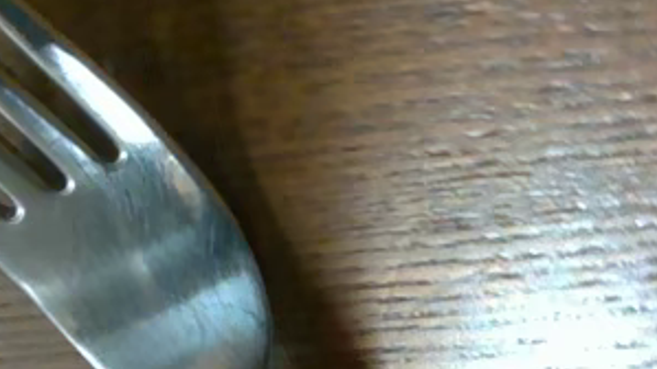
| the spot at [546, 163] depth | 3.2 in |
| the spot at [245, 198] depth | 3.2 in |
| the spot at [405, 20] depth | 3.0 in |
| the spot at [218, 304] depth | 3.3 in |
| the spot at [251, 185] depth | 3.2 in |
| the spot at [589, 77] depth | 3.1 in |
